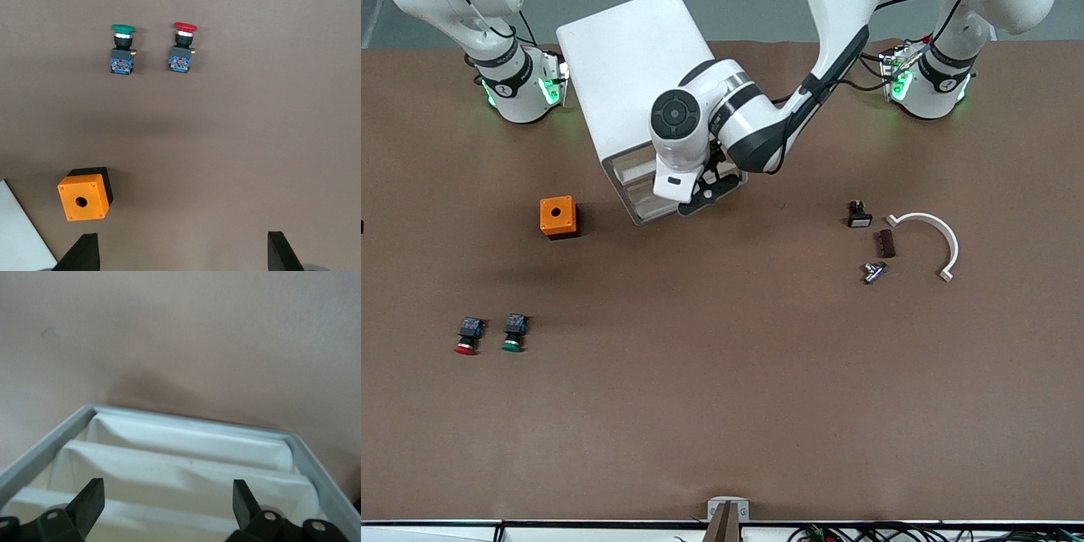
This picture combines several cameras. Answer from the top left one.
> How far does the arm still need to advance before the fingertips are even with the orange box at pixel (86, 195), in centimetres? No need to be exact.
35 cm
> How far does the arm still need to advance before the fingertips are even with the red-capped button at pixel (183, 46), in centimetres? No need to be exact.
34 cm
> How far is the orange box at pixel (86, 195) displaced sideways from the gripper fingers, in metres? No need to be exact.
0.20 m to the left
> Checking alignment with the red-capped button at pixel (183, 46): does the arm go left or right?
Left
